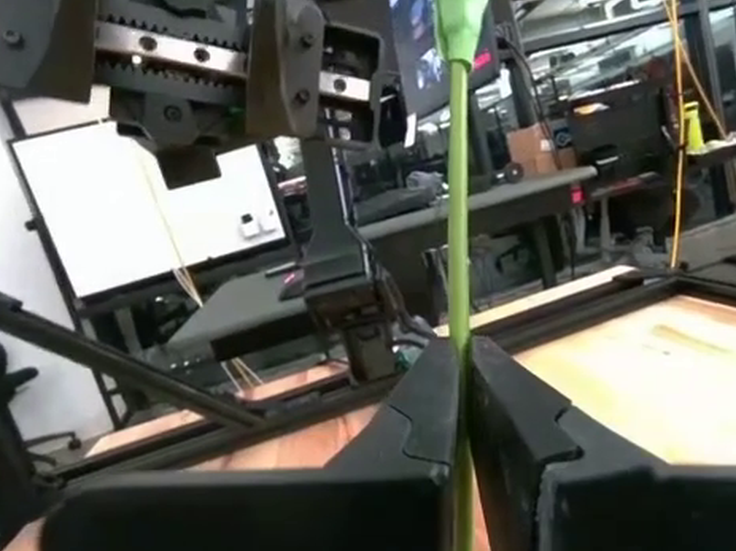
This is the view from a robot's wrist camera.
Work out how far the stem at pixel (458, 226) is from point (182, 83). Tell me briefly. -> Best guess: 0.16 m.
Camera distance of point (600, 377)? Answer in a sentence. -> It's 0.45 m away.
camera to point (406, 238) distance pls
Tell me briefly. -> Maybe 0.87 m.
